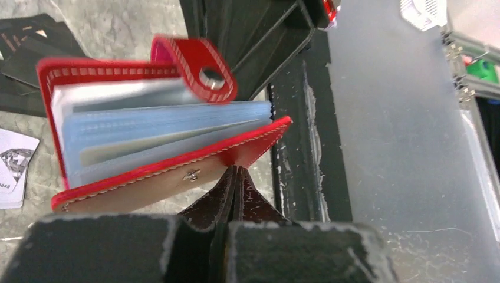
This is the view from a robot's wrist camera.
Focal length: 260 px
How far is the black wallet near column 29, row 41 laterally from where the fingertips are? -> 22.7 cm to the left.
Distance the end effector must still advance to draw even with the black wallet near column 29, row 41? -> 16.7 cm.
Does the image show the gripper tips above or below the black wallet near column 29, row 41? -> Below.
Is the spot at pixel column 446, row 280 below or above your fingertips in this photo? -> Below.
